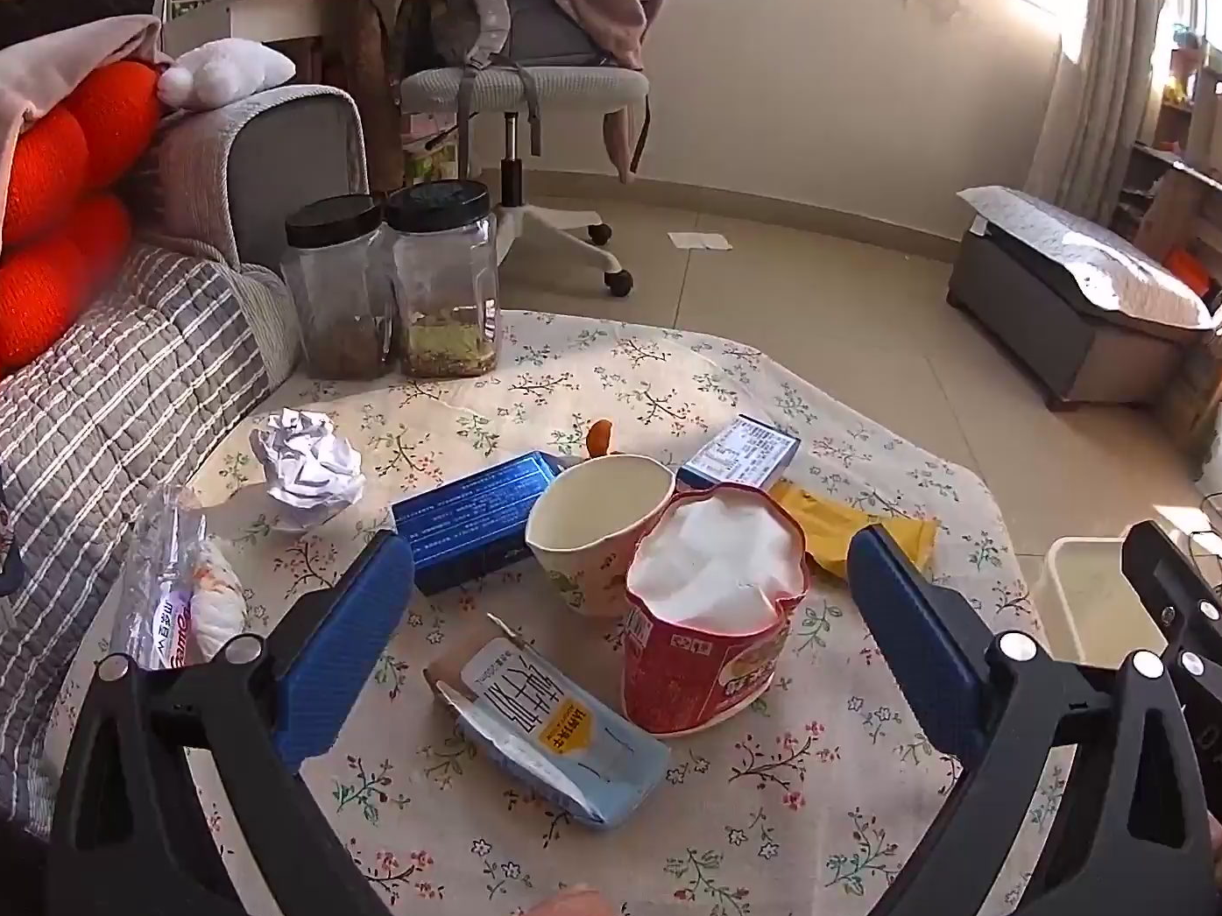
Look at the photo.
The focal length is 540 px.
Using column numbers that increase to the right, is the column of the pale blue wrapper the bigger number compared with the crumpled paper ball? yes
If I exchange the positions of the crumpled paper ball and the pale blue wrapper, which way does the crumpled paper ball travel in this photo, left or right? right
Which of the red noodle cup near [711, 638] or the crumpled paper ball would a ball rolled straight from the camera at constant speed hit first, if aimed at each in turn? the red noodle cup
